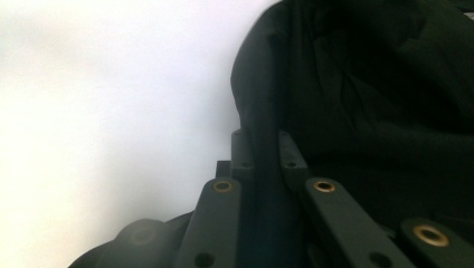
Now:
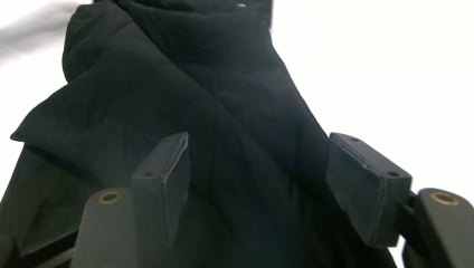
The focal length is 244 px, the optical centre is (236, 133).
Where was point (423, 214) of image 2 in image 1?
on the gripper
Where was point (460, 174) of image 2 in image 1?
out of view
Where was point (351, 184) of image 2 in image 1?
on the gripper
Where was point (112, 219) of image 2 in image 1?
on the gripper
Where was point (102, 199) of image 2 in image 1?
on the gripper
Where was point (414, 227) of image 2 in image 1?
on the gripper
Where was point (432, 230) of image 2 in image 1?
on the gripper
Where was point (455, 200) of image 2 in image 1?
on the gripper
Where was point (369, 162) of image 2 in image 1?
on the gripper
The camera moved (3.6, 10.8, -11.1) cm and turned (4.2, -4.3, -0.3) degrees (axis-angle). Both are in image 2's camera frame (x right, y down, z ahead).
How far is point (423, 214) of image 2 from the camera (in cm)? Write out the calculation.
In image 1: it moves with the camera, so can't triangulate
Estimated depth ~ 6.1 cm
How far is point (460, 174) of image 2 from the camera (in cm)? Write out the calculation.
In image 1: out of view, so can't triangulate
Estimated depth ~ 14.1 cm
